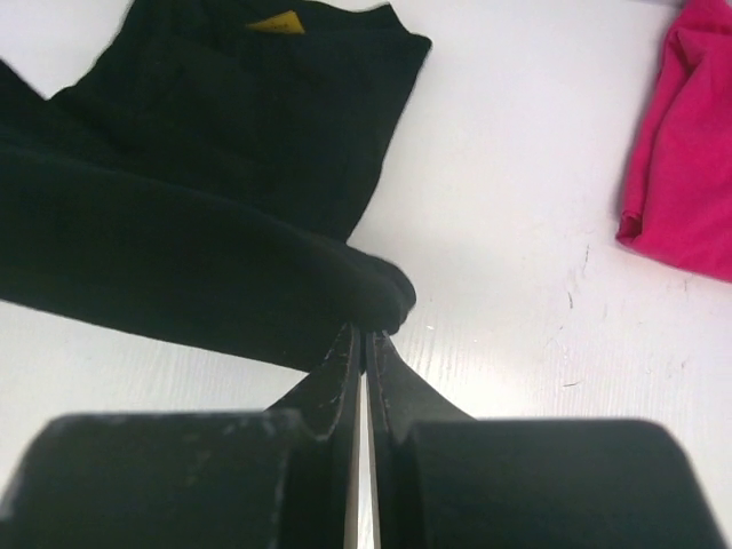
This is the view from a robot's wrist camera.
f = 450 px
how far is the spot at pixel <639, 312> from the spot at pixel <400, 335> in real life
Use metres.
The spot at pixel <639, 312> lies at a distance from the spot at pixel <400, 335> of about 0.207 metres.
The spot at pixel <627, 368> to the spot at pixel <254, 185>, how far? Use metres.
The distance from the spot at pixel <627, 368> to the spot at pixel <254, 185> is 0.342 metres.
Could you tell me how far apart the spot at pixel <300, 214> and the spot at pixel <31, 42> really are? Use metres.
Straight-line distance, the spot at pixel <300, 214> to the spot at pixel <31, 42>: 0.282 metres.
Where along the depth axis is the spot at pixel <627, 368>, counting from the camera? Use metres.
The photo places the spot at pixel <627, 368> at a depth of 0.380 metres.
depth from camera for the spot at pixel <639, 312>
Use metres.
The spot at pixel <639, 312> lies at roughly 0.389 metres from the camera.
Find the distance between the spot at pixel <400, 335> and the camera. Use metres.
Seen from the camera, the spot at pixel <400, 335> lies at a depth of 0.371 metres.
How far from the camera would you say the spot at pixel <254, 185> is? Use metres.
The camera is separated from the spot at pixel <254, 185> by 0.362 metres.
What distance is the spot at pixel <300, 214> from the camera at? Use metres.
The camera sees the spot at pixel <300, 214> at a depth of 0.363 metres.
